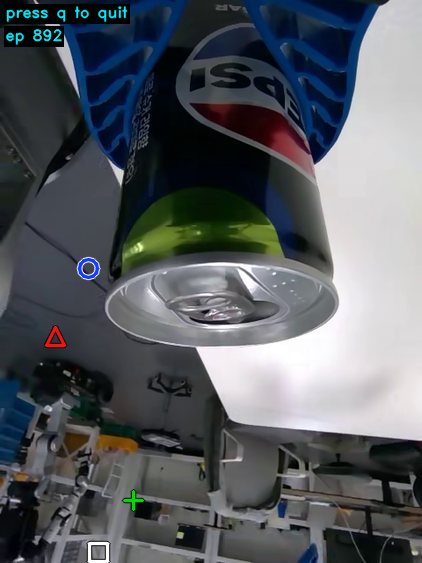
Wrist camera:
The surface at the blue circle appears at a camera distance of 1.8 meters.
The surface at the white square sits 4.4 meters from the camera.
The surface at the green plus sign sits 4.9 meters from the camera.
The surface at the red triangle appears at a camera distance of 2.6 meters.
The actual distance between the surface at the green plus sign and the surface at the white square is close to 0.7 meters.
